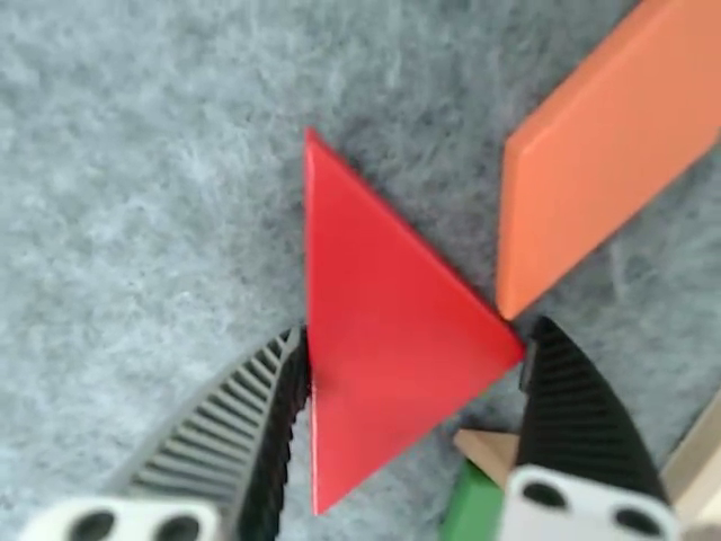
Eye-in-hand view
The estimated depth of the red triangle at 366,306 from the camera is 11.1 centimetres.
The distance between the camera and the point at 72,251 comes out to 11.2 centimetres.
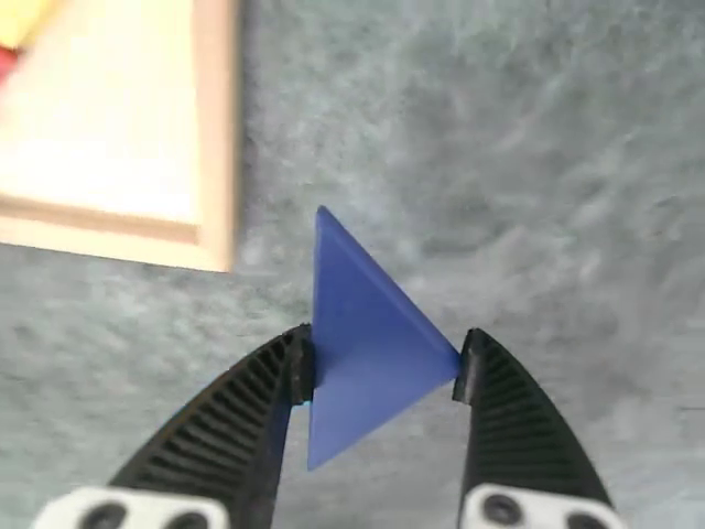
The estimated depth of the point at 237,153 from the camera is 15.8 centimetres.
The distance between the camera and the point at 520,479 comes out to 8.2 centimetres.
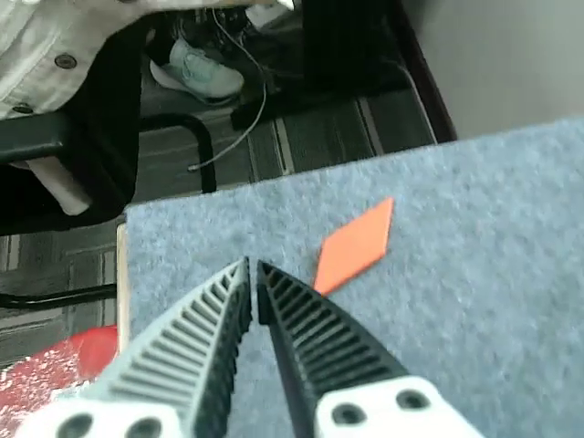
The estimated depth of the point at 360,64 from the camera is 131.8 centimetres.
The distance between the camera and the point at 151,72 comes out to 134.7 centimetres.
